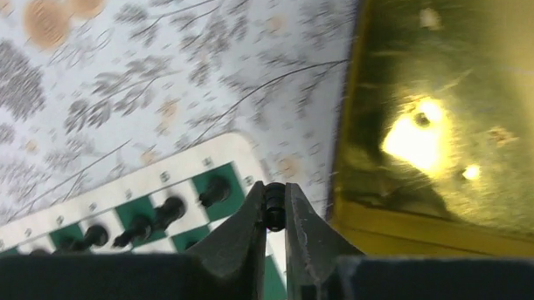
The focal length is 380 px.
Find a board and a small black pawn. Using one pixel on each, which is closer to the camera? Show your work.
Board: at (107, 206), depth ≈ 30.1 cm
Small black pawn: at (215, 194), depth ≈ 26.9 cm
Comparison: 26.9 < 30.1
Closer: small black pawn
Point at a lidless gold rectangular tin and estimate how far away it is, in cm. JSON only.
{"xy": [490, 153], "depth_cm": 22.5}
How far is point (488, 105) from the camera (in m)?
0.221
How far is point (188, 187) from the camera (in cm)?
28.1
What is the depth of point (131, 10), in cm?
26.7
